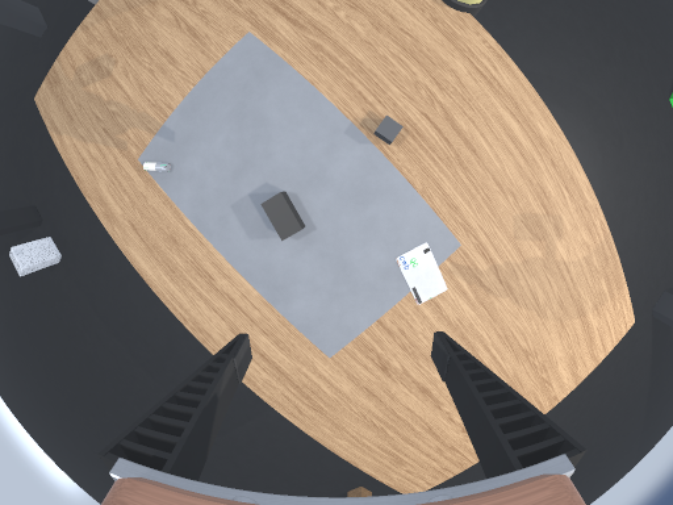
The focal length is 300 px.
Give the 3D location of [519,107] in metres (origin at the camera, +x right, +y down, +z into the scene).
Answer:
(0.296, -0.234, 0.375)

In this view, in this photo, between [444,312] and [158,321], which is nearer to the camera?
[444,312]

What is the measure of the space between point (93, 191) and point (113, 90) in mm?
196

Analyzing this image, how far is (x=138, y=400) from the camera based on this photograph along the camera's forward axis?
51.14 inches

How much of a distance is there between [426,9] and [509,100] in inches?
7.77

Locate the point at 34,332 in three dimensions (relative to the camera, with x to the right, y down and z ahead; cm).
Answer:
(-214.5, 56.5, 126.8)

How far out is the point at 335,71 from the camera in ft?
1.241

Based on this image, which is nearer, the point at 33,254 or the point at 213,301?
the point at 213,301

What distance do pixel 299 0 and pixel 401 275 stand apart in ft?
1.547

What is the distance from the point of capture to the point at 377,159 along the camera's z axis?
0.405m

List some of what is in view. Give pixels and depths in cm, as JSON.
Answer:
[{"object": "card", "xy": [422, 274], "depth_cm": 43.9}, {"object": "cube", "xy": [388, 129], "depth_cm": 37.0}, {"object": "block", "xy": [283, 215], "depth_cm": 39.3}, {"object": "battery", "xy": [157, 166], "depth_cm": 40.1}]

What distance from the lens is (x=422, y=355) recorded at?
1.547ft

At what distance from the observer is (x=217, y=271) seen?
17.73 inches

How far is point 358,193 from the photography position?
0.417m

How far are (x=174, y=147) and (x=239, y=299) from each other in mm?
270

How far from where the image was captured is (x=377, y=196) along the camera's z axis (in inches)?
16.40

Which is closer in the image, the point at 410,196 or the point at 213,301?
the point at 410,196

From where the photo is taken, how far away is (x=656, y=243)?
99.6 cm
